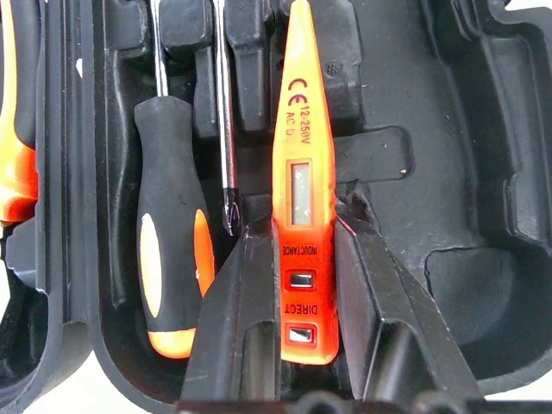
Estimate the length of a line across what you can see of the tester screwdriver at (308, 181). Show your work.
True size ≈ 1.7 cm
Opposite edges: (273, 183), (335, 181)
Size in pixels = √((335 - 273)² + (183 - 181)²) = 62 px
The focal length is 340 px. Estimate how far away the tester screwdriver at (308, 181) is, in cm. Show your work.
Distance = focal length × true size / size in pixels = 340 × 1.7 / 62 = 9.3 cm
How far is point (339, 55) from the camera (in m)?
0.10
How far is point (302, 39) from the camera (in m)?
0.10
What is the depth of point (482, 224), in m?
0.11
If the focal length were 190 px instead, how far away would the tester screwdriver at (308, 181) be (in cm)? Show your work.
Distance = focal length × true size / size in pixels = 190 × 1.7 / 62 = 5.2 cm
